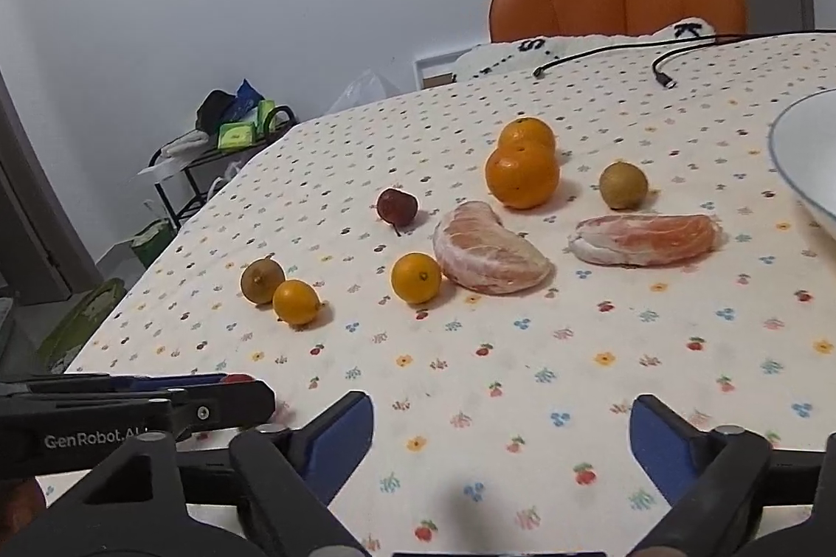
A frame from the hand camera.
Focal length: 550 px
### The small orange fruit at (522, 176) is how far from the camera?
I'd estimate 31.3 cm.

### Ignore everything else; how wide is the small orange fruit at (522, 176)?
4.3 cm wide.

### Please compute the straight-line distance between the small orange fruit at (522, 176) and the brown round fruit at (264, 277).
I'd say 16.2 cm.

